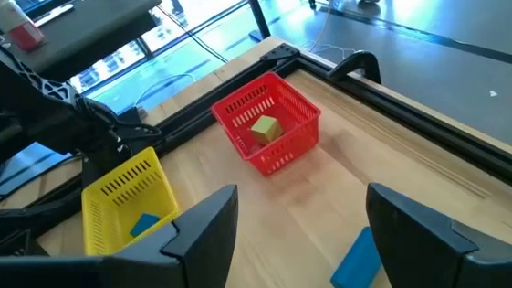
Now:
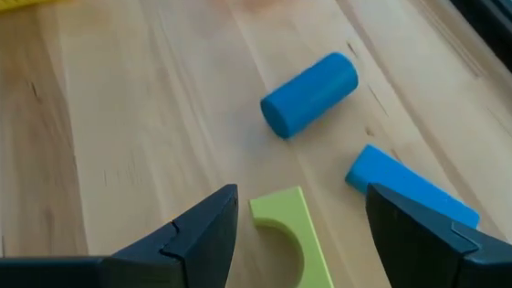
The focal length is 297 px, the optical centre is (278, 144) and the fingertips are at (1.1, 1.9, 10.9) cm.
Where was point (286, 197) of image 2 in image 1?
out of view
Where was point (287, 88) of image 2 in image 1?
[346, 261]
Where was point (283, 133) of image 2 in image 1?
out of view
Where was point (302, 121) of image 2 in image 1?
out of view
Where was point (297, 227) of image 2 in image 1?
out of view
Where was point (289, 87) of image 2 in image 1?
[348, 260]
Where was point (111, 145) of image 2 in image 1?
out of view
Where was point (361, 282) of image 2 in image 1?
out of view
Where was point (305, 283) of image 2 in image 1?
out of view
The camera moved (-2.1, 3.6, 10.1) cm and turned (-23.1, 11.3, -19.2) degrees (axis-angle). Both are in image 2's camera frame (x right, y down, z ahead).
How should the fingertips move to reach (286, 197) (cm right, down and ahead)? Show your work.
In image 1: out of view, so can't triangulate
Estimated depth ≈ 15.6 cm
Right of the camera = (x - centre x) · depth / focal length = (286 - 278) · 15.6 / 297 = 0.4 cm
Down from the camera = (y - centre y) · depth / focal length = (197 - 144) · 15.6 / 297 = 2.8 cm
Offset = (right, down, depth) - fingertips = (0.4, 2.8, 15.6) - (1.1, 1.9, 10.9) = (-0.7, 0.9, 4.7) cm
Would the fingertips close on that exact spot? no
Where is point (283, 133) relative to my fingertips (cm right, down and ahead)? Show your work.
In image 1: out of view, so can't triangulate
Estimated depth ≈ 19.2 cm
Right of the camera = (x - centre x) · depth / focal length = (283 - 278) · 19.2 / 297 = 0.3 cm
Down from the camera = (y - centre y) · depth / focal length = (133 - 144) · 19.2 / 297 = -0.7 cm
Offset = (right, down, depth) - fingertips = (0.3, -0.7, 19.2) - (1.1, 1.9, 10.9) = (-0.8, -2.6, 8.3) cm
Would the fingertips close on that exact spot? no
